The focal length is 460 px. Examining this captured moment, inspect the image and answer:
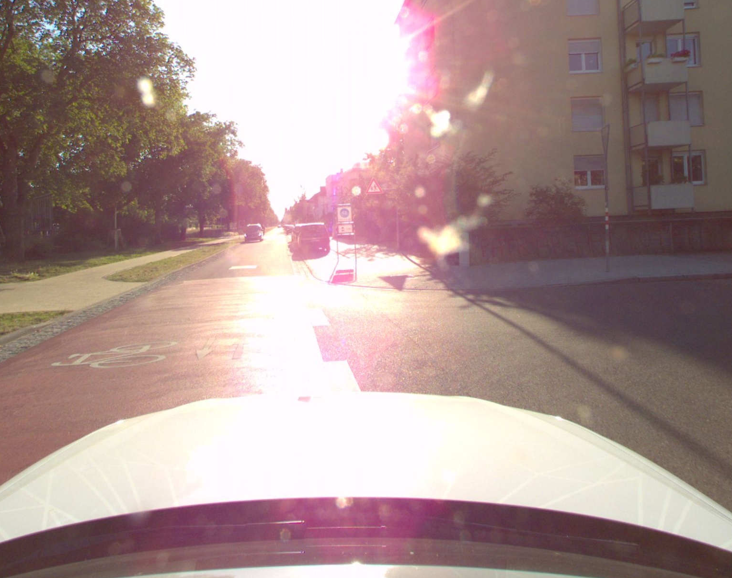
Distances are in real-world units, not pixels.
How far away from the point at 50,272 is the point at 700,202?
2775 cm

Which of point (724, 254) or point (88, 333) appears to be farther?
point (724, 254)

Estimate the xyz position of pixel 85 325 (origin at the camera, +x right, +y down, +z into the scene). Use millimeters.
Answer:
(-4703, 601, 7577)

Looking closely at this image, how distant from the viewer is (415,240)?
21.8 metres

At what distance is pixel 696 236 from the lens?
14.8m

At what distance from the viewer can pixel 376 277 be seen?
12672 millimetres

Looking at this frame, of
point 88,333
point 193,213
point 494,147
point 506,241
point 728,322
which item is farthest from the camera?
point 193,213

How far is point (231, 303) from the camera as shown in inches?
352

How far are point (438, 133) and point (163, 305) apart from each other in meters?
18.7

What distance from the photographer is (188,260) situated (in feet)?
75.3

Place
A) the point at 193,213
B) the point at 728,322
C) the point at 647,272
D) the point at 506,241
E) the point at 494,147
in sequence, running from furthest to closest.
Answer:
the point at 193,213
the point at 494,147
the point at 506,241
the point at 647,272
the point at 728,322

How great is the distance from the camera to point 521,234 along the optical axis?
44.7ft

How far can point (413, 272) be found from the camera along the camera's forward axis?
1334 centimetres

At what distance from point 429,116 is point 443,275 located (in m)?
15.9

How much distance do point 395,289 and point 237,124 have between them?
4527cm

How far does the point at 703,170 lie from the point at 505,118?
32.5 ft

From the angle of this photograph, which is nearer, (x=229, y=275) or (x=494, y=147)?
(x=229, y=275)

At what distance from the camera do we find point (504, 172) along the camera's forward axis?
859 inches

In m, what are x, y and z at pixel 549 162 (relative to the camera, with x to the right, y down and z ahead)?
(8.54, -5.95, 21.98)

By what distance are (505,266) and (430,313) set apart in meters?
6.41

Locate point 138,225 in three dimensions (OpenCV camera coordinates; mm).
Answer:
(-17479, -4719, 33847)

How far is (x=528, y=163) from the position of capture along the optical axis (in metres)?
21.9

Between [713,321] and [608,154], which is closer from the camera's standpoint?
[713,321]
